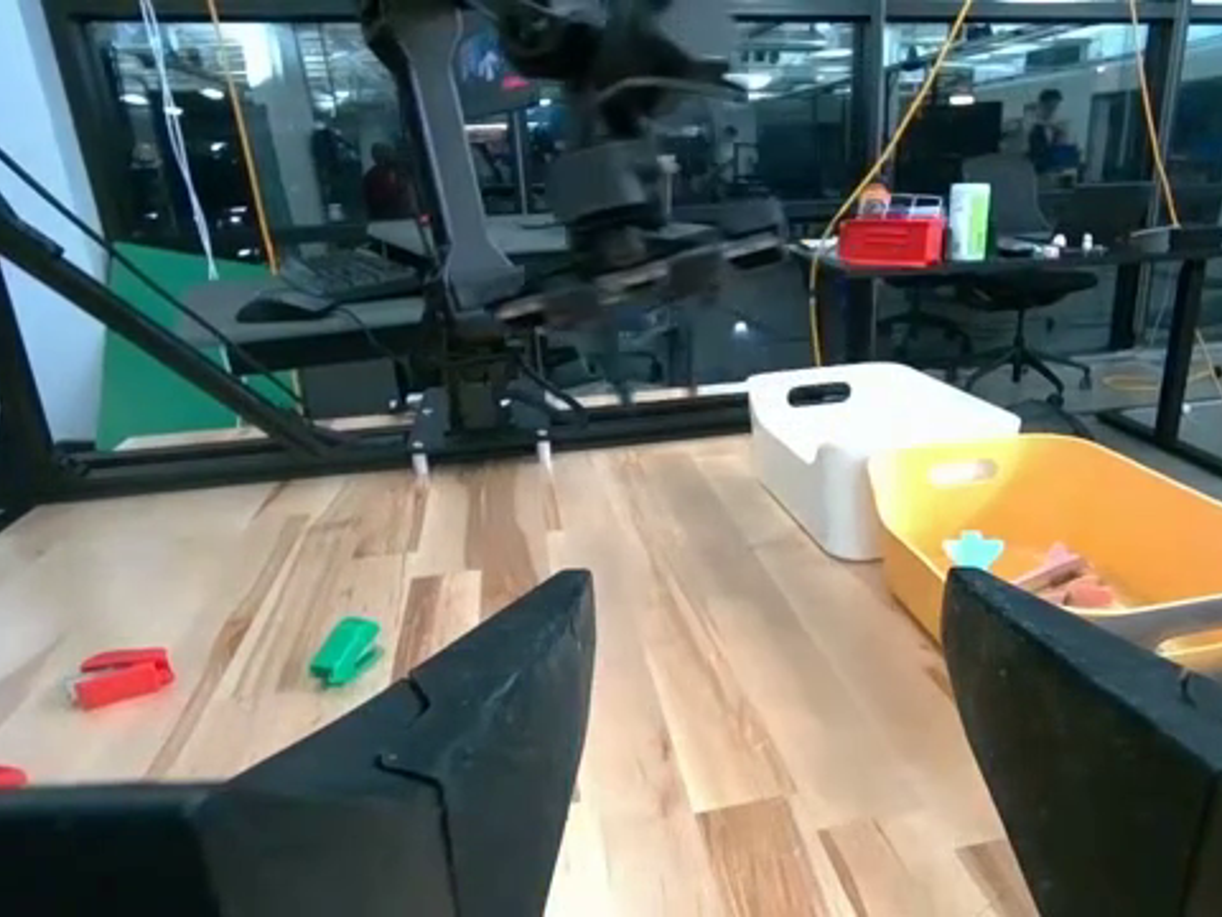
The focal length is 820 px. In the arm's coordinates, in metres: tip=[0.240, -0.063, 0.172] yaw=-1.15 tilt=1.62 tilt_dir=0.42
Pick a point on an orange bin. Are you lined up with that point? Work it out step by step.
Orange bin: pixel (1210, 574)
Going straight down, the gripper lands: below the picture
Gap right in the picture ≈ 0.234 m
Gap up in the picture ≈ 0.269 m
Picture right, in the arm's axes = (cos(yaw), sin(yaw)) = (cos(-1.15), sin(-1.15)) = (0.408, -0.913)
Picture up, in the arm's axes = (-sin(yaw), cos(yaw)) = (0.913, 0.408)
Move = gap right × picture right + gap up × picture up = 0.234 × (0.408, -0.913) + 0.269 × (0.913, 0.408) = (0.341, -0.104) m
Goal = tip + move = (0.240, -0.063) + (0.341, -0.104) = (0.581, -0.167) m
Length of the move = √(0.341² + (-0.104)²) = 0.357 m
Lined up (within 0.02 m)? 0.357 ≥ 0.02, so no
